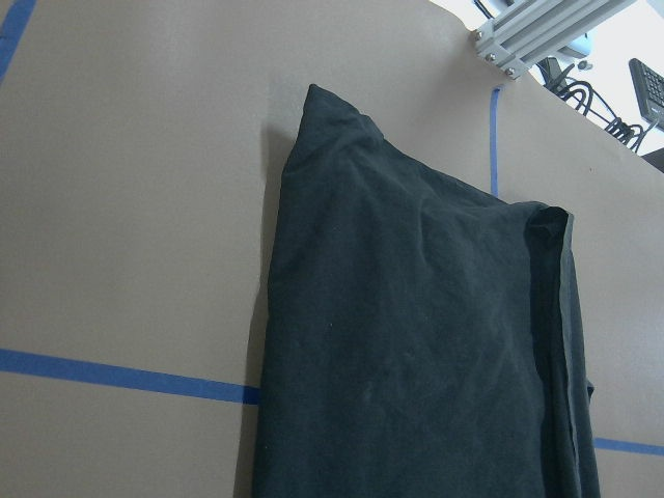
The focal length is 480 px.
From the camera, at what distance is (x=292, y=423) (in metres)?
0.285

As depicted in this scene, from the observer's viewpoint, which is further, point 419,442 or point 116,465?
point 419,442

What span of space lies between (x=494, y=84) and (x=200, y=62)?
33.2cm

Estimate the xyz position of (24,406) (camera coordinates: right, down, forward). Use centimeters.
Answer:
(-14.4, 7.2, 22.4)

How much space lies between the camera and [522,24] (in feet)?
1.556

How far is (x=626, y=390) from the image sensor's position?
1.702ft

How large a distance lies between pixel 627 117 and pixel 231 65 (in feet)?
3.048

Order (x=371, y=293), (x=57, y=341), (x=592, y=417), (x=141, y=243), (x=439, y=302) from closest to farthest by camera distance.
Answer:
(x=57, y=341)
(x=141, y=243)
(x=371, y=293)
(x=439, y=302)
(x=592, y=417)

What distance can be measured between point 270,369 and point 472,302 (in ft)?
0.594

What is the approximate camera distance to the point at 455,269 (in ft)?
1.244

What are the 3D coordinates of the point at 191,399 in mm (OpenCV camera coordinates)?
(-78, 82, 267)

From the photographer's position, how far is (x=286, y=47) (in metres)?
0.371

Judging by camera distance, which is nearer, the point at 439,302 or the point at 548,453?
the point at 439,302

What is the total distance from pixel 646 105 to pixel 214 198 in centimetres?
105.7

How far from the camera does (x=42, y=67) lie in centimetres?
26.7

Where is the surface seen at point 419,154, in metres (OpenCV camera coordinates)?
(0.077, -0.087, 0.428)

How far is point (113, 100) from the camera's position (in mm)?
285

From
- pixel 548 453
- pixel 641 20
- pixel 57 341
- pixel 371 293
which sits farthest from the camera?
pixel 641 20

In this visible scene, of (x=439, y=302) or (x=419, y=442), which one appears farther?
(x=439, y=302)

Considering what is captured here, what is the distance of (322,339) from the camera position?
31.2 centimetres

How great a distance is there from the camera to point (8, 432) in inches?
8.61

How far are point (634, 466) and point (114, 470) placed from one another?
1.649 feet

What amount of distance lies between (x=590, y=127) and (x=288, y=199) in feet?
1.624
